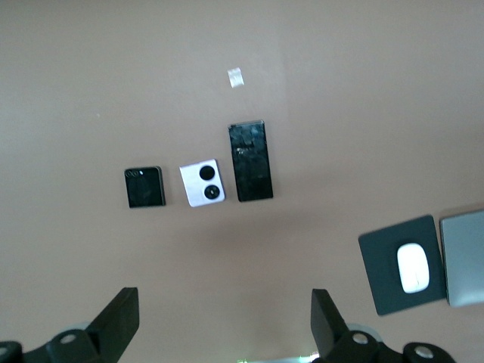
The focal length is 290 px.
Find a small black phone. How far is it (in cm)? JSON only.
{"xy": [247, 135], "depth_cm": 57.6}
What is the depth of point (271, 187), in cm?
59.3
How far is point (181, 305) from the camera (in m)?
0.657
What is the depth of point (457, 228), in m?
0.609
